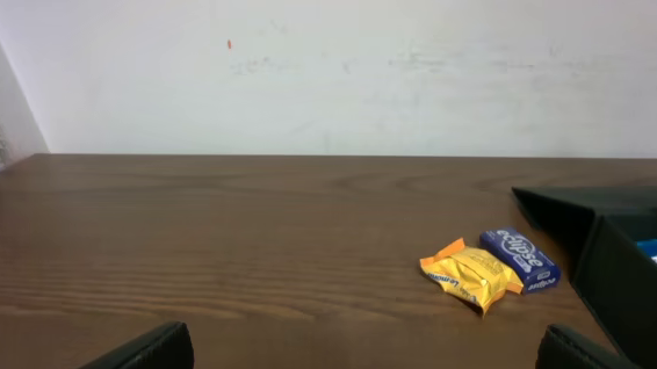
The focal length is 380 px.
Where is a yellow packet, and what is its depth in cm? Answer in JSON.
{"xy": [470, 274], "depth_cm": 32.9}
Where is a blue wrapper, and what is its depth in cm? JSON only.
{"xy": [506, 244], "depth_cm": 36.8}
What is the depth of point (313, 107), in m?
0.579
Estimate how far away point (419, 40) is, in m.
0.526
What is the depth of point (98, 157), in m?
0.612
